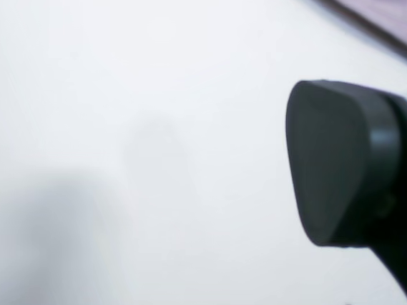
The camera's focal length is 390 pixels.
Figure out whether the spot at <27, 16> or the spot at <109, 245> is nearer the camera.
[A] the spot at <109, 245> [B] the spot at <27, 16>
A
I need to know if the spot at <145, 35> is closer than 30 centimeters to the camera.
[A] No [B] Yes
B
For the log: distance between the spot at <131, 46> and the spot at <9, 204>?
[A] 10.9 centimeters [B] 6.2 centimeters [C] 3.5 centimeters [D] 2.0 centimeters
A
